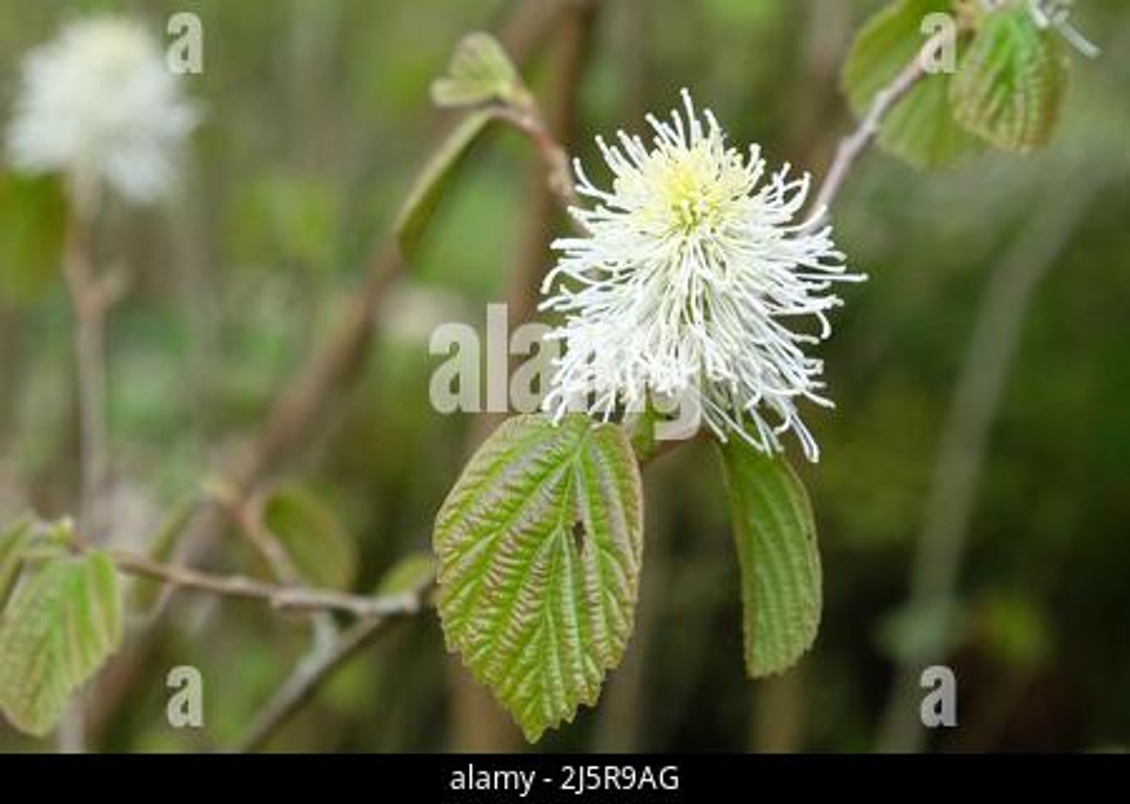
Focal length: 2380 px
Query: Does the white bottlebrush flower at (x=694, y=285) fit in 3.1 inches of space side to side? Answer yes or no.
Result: Yes.
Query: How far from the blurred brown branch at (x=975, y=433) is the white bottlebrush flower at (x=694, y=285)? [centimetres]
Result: Approximately 28.5 centimetres.
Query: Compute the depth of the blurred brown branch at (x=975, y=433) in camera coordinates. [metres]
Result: 0.548 metres or so.
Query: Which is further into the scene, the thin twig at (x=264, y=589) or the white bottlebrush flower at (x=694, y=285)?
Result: The thin twig is the farther one.
